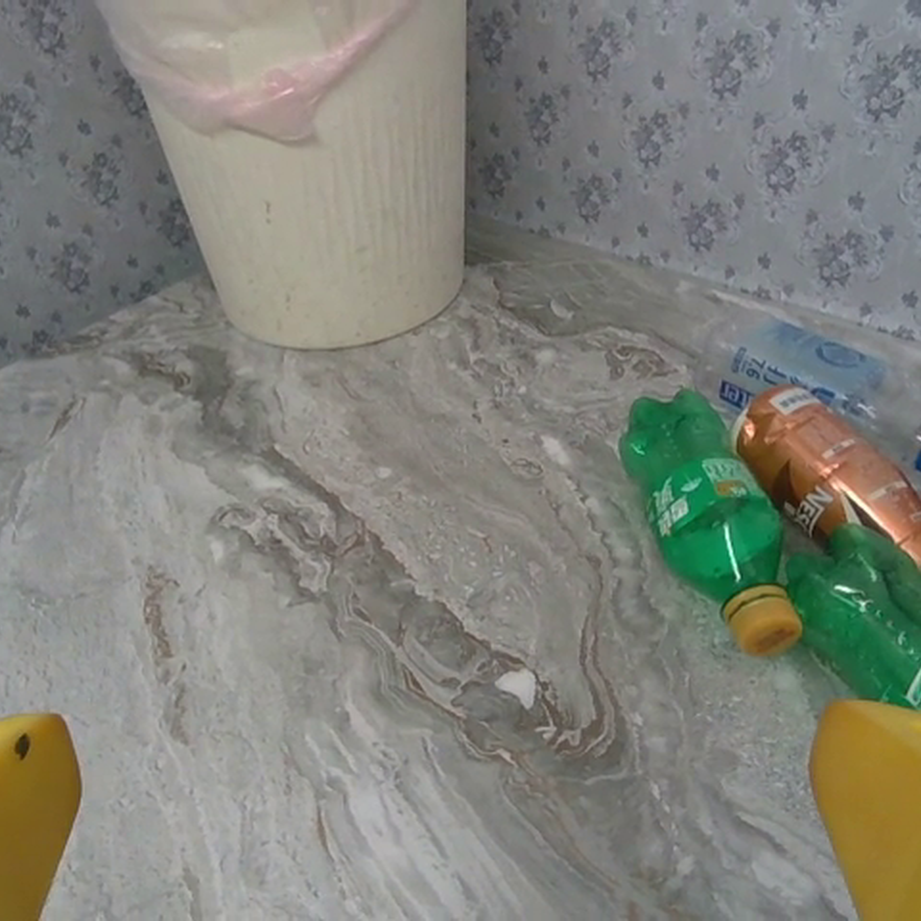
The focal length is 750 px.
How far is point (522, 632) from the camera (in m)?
0.391
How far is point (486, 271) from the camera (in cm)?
69.4
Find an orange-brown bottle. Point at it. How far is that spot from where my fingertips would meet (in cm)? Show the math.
Where the fingertips would meet: pixel (444, 745), depth ≈ 9.3 cm
Orange-brown bottle: pixel (818, 471), depth ≈ 39.2 cm
Forward = object depth - fingertip depth = 39.2 - 9.3 = 29.9 cm
Right of the fingertips ≈ 20.0 cm
Down from the fingertips ≈ -3.0 cm
Straight-line distance = √(forward² + right² + down²) = √(29.9² + 20.0² + (-3.0)²) = 36.1 cm
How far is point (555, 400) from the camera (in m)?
0.538
